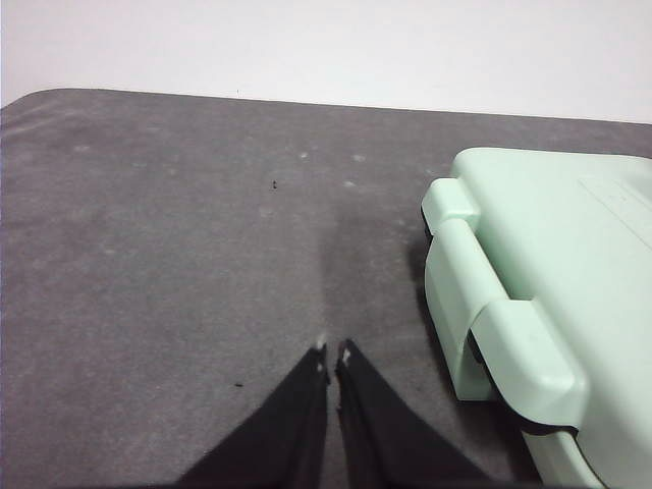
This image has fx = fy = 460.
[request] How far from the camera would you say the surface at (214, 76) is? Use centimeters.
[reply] ~65cm
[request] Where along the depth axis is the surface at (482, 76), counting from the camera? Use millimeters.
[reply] ~678mm
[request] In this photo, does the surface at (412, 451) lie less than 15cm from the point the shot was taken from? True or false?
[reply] True
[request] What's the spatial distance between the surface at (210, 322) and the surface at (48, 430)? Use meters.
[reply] ~0.10m
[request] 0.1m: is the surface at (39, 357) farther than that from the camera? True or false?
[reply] True
